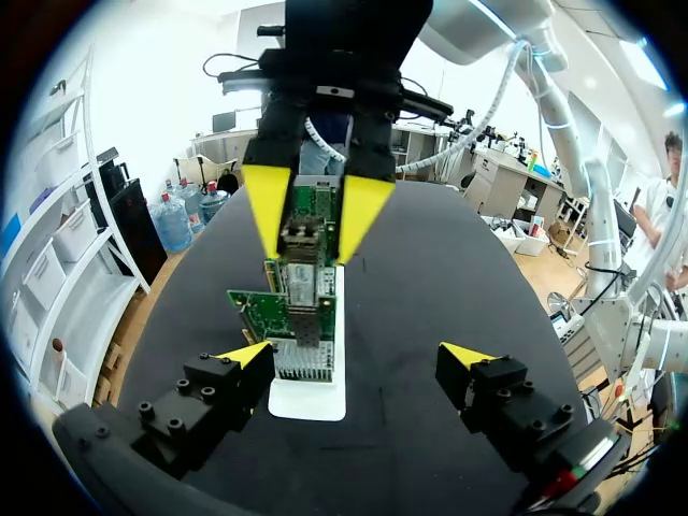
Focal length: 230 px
Looking through the camera, the optical module @ (304, 231) is about 0.10 m away.
The 3D distance between the optical module @ (304, 231) and pixel (331, 325) comes to 0.07 m.
Comparing how far pixel (310, 450) and pixel (493, 253) are from the camera, the nearer is pixel (310, 450).
The distance between the lens and the network port @ (305, 323) is 0.12 m.
When pixel (417, 420) and pixel (390, 307) are compared by camera distance, the farther is pixel (390, 307).
Measured from the camera, the closer of pixel (532, 221) and pixel (331, 325) is pixel (331, 325).
Looking through the camera, pixel (272, 180) is about 0.11 m away.
As the crow flies, pixel (390, 307) to the network port @ (305, 323) is 0.20 m.
